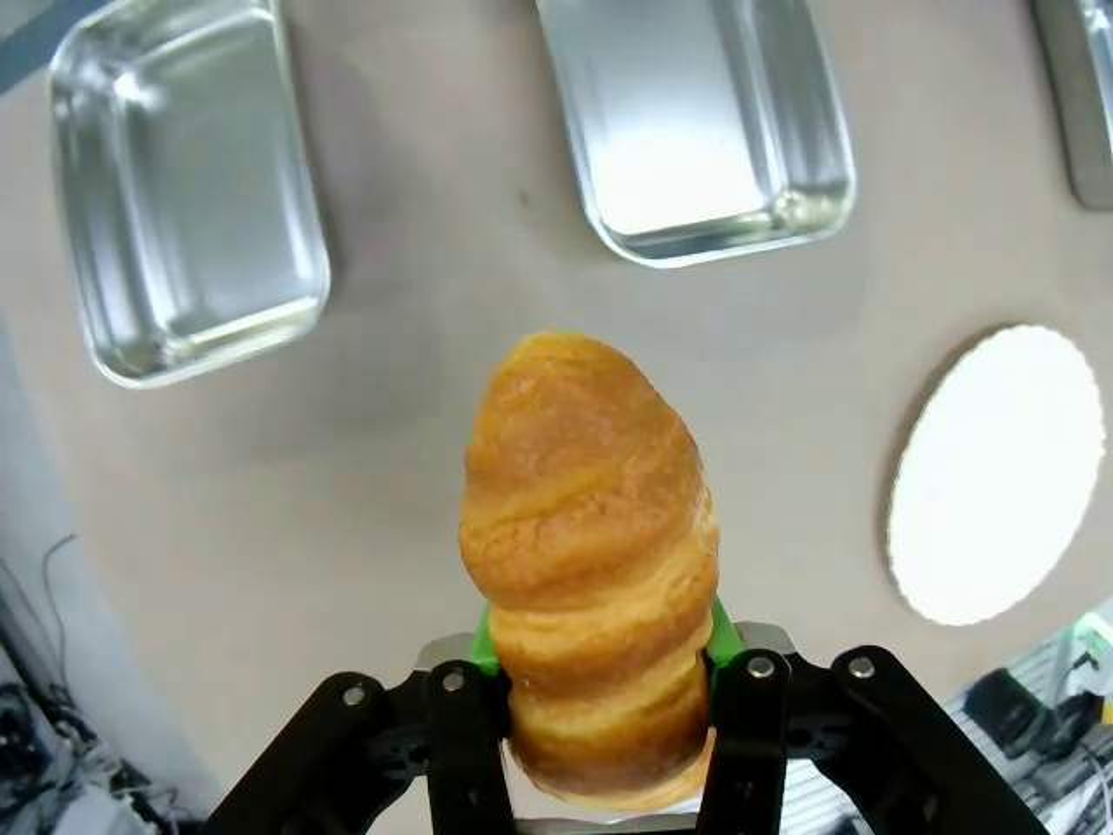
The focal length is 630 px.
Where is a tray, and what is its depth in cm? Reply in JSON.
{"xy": [179, 148], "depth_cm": 26.2}
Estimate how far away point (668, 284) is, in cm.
31.4
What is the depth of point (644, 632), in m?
0.101
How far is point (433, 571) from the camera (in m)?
0.342
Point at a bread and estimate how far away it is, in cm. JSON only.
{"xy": [588, 531], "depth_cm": 9.7}
